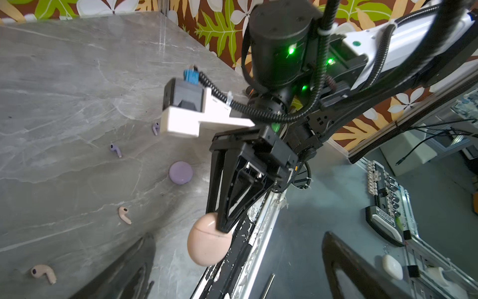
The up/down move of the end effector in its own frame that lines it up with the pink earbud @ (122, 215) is 15 cm down.
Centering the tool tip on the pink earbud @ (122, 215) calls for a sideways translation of 20 cm to the left.
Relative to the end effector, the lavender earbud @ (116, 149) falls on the left.
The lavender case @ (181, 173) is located 30 cm from the end effector's fingertips.
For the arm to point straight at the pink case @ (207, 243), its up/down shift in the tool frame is 7 cm down.
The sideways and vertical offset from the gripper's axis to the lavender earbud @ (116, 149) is 25 cm to the left and 7 cm down.
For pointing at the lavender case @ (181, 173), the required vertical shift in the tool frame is down.
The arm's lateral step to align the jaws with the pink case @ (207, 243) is 3 cm to the left.
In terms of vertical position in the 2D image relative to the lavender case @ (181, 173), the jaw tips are further down.
